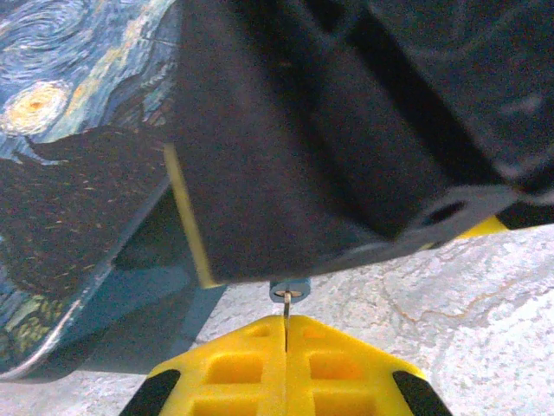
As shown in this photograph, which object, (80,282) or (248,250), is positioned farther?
(80,282)

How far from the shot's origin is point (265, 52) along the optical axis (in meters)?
0.048

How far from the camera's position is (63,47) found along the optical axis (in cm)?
11.9

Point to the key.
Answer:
(286, 305)

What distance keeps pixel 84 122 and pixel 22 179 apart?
0.076 ft

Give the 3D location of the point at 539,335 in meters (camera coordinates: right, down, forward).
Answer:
(0.093, 0.046, 0.121)

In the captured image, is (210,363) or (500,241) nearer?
(210,363)

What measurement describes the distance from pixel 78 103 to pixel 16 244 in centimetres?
4.6

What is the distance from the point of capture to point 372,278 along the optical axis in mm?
140

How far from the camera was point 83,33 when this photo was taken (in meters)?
0.121

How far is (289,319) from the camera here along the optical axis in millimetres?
85

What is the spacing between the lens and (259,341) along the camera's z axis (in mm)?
75

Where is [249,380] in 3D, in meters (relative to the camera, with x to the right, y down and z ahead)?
(-0.007, 0.036, 0.072)

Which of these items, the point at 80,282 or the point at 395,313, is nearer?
the point at 80,282

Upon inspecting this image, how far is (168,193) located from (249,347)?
0.041 meters

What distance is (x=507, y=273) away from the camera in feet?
0.435

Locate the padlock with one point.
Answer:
(299, 288)

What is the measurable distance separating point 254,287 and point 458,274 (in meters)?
0.083

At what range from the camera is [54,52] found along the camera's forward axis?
118 mm
